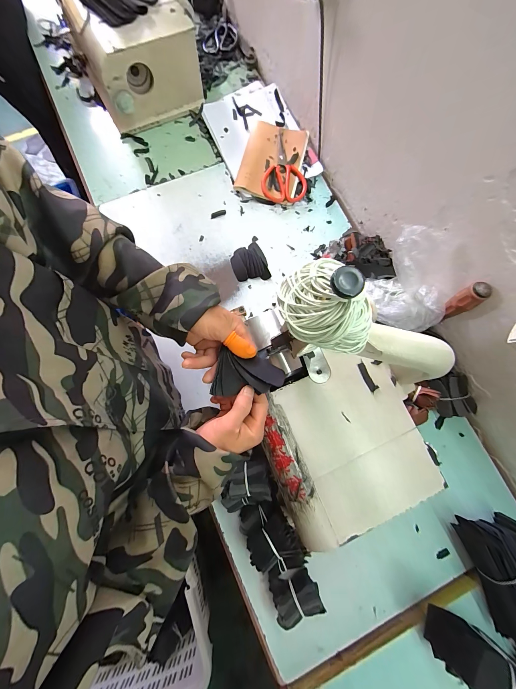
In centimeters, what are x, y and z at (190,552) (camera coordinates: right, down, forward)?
(-8.0, 24.7, 30.2)

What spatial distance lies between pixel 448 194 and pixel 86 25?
0.760 meters

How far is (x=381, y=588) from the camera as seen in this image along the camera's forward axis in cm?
45.5

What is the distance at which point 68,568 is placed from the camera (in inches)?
6.63

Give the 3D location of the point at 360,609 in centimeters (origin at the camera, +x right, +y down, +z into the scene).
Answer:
(17.8, 46.0, 44.2)

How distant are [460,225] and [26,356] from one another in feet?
1.852

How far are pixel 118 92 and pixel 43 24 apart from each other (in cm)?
44.5

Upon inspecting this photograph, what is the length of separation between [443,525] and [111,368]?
63.3cm

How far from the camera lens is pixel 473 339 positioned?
450 millimetres

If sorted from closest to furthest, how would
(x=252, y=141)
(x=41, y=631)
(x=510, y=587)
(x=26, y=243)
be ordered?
(x=41, y=631)
(x=26, y=243)
(x=510, y=587)
(x=252, y=141)

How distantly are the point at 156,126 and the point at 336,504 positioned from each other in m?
0.894

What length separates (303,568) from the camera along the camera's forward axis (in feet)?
1.460

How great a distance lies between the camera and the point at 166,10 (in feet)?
1.766

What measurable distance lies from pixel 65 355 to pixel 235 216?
0.501 m

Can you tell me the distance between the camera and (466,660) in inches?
14.37

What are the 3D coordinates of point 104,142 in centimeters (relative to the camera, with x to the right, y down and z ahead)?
(-38.2, -50.2, 63.4)

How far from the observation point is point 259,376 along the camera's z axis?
1.018 feet

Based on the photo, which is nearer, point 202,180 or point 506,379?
point 506,379

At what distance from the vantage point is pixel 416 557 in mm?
461

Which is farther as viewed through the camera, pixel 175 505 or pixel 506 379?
pixel 506 379

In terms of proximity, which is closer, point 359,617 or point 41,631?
point 41,631

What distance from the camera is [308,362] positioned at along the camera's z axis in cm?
39.1

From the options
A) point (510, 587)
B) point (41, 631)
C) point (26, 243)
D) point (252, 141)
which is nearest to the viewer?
point (41, 631)
